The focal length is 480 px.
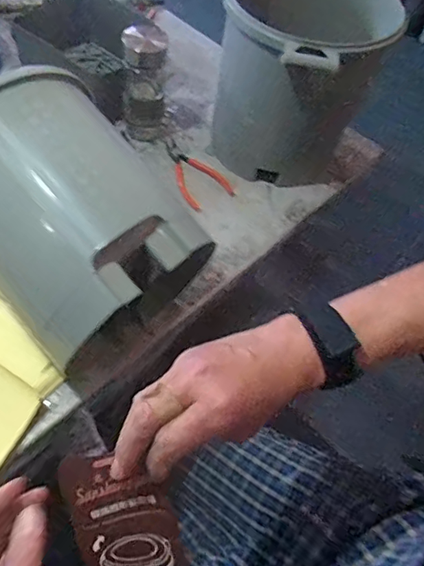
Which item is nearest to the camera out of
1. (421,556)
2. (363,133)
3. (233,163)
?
(421,556)

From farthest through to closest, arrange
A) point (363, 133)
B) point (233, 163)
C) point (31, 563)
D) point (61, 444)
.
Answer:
point (233, 163)
point (363, 133)
point (61, 444)
point (31, 563)

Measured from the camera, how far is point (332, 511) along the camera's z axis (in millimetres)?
517

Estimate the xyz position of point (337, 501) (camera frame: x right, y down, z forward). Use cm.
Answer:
(11.9, 20.8, 52.3)

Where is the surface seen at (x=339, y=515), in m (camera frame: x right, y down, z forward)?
(0.118, 0.215, 0.510)

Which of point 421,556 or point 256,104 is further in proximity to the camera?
point 256,104

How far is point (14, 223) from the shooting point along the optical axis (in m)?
0.44

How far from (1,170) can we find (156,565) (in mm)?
341

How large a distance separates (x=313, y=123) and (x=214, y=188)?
0.18 meters

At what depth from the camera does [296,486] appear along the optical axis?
1.830 feet

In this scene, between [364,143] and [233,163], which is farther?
[233,163]

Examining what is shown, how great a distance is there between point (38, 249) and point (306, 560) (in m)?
0.38

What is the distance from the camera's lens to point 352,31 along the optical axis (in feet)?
2.66

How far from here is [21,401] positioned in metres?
0.53

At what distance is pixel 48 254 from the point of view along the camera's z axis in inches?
17.78

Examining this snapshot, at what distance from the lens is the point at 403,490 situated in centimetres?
51.6

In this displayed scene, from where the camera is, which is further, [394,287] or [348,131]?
[348,131]

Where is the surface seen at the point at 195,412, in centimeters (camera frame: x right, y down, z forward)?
(-1.1, 7.5, 30.1)

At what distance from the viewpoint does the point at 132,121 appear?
0.78 m

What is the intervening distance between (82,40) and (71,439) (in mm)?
727

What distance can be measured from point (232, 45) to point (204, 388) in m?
0.48

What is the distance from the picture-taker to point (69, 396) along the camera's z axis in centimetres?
56.1

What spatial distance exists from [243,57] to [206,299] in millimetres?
327
